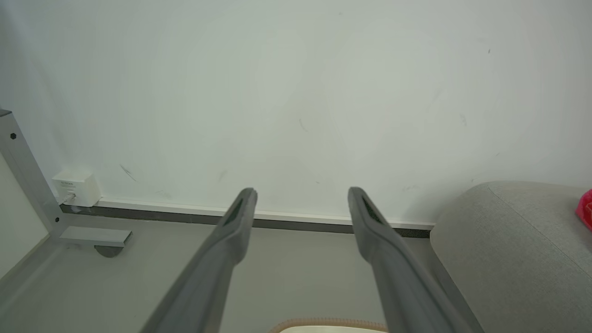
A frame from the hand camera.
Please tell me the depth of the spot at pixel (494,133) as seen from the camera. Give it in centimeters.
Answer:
The depth is 60.9 centimeters.
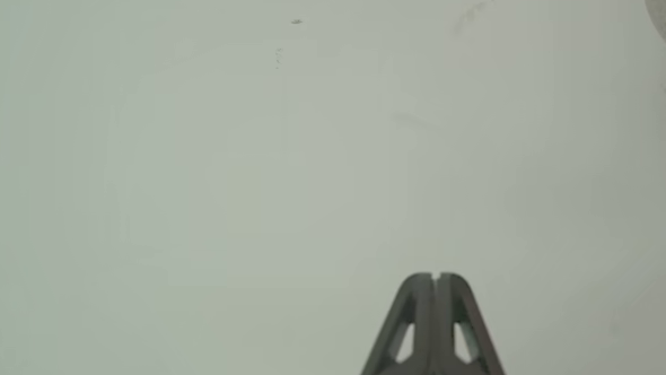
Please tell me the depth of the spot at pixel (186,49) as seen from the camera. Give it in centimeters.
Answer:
The depth is 58.7 centimeters.
